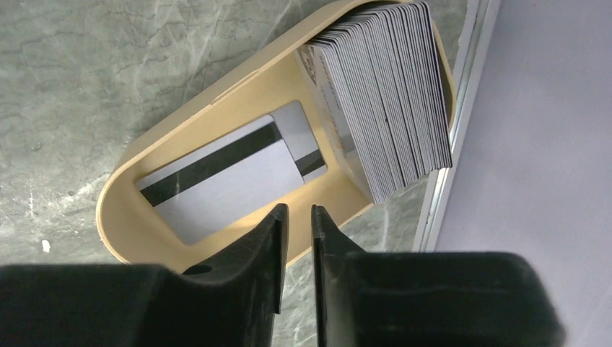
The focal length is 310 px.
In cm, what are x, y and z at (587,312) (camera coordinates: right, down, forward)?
(18.2, 9.3, 20.5)

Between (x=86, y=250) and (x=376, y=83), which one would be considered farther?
(x=86, y=250)

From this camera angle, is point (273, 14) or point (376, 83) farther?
point (273, 14)

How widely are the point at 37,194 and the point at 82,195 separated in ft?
0.067

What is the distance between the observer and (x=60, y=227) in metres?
0.177

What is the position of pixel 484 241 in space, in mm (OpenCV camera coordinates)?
(155, 62, 278)

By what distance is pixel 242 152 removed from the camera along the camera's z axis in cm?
18.7

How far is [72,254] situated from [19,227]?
0.099 feet

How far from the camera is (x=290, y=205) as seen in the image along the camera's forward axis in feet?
0.684

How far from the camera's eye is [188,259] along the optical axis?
19.7 centimetres

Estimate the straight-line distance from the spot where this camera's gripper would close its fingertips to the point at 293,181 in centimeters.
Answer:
5.8

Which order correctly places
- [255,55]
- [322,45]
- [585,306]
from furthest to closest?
1. [585,306]
2. [255,55]
3. [322,45]

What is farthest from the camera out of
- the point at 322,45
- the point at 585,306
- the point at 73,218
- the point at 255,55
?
the point at 585,306

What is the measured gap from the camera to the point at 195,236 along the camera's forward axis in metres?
0.199

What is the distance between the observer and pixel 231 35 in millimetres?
162

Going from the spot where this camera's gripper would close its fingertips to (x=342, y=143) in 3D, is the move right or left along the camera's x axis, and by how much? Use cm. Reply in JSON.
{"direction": "right", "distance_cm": 2.2}

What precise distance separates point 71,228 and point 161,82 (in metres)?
0.101

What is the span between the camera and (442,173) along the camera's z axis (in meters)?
0.266

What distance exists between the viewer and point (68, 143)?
0.525 feet

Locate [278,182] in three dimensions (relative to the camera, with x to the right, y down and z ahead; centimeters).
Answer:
(-2.2, 0.7, 20.2)

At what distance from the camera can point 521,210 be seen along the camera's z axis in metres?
0.242

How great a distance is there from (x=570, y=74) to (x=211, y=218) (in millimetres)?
247

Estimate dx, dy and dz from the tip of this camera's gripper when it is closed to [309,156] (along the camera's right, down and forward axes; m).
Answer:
(0.004, -0.029, 0.053)

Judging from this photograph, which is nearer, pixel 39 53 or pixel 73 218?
pixel 39 53

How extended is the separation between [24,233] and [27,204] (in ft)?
0.061

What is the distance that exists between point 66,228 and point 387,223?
219 mm

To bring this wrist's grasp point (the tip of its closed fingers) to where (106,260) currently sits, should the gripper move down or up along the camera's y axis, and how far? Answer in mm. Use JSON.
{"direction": "down", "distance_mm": 37}
